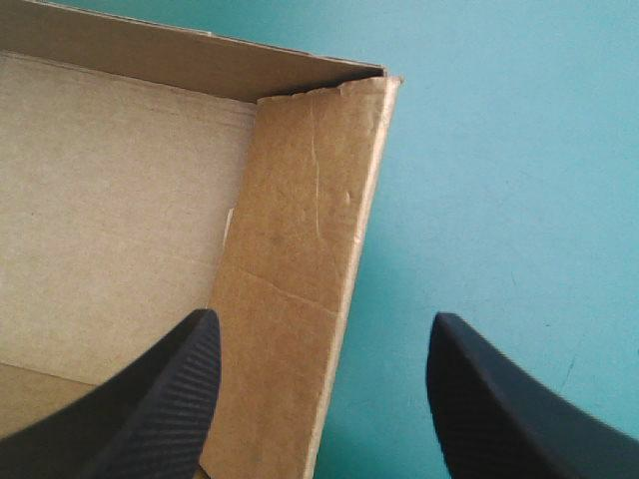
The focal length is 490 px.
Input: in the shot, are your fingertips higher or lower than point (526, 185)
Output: Lower
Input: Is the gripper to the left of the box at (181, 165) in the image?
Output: No
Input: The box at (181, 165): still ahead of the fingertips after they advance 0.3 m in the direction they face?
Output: No
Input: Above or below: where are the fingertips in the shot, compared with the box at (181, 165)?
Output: Below
